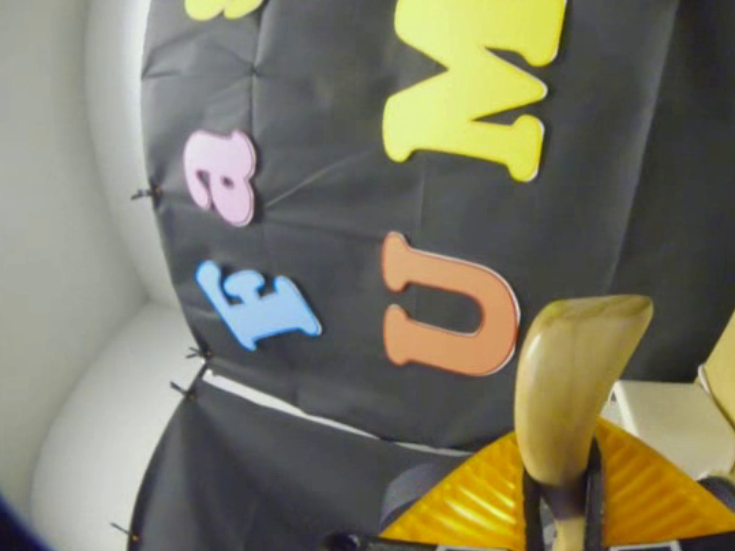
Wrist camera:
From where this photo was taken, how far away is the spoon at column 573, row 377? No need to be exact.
Around 9 cm.
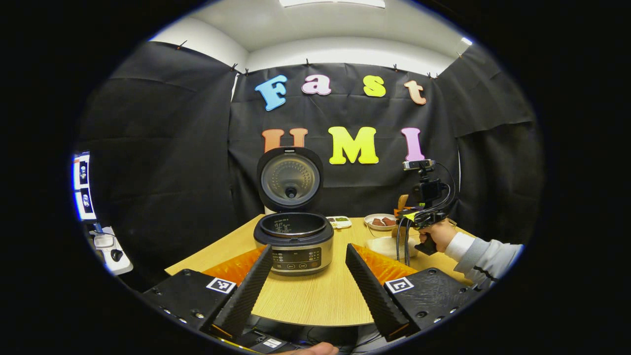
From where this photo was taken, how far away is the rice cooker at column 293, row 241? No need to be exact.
Around 33 cm.
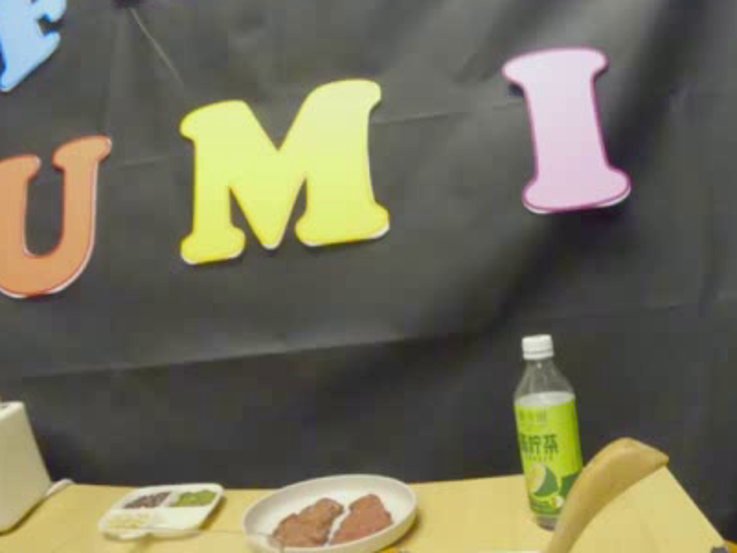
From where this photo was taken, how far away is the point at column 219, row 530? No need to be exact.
Around 65 cm.
